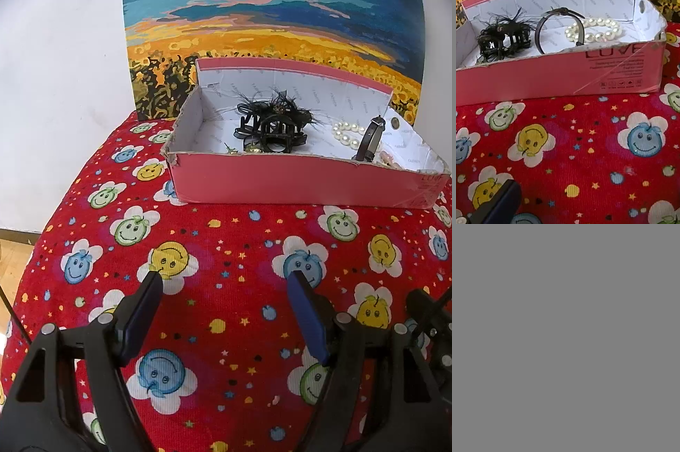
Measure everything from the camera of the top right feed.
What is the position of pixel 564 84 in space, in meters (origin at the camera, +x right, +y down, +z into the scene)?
(-0.003, -0.023, 0.166)

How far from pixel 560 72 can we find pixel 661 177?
0.109 metres

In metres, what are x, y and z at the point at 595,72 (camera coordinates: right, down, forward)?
(0.021, -0.032, 0.152)

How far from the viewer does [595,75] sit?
155 mm

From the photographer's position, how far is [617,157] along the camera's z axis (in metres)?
0.129

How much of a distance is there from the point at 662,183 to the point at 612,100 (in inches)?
3.21

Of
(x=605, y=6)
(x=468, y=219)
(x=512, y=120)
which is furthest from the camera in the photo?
(x=605, y=6)

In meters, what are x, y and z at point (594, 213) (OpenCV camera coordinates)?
(0.014, 0.061, 0.105)

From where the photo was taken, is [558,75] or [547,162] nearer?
[547,162]

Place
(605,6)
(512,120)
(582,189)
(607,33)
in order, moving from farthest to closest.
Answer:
(605,6), (607,33), (512,120), (582,189)

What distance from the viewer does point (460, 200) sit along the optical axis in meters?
0.125

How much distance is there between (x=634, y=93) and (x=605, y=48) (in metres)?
0.054

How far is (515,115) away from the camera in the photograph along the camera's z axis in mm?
173

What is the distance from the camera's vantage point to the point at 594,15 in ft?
0.889

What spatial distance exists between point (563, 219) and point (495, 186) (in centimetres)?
5.6

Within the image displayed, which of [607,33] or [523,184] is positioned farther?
[607,33]

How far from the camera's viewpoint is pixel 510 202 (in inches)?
3.77

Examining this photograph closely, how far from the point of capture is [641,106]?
0.503 feet

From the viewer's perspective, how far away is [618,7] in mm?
251

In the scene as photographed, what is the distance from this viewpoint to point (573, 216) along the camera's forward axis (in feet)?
0.348

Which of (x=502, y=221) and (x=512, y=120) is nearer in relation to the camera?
(x=502, y=221)

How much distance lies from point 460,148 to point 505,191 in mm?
95

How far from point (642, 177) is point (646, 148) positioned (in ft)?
0.075
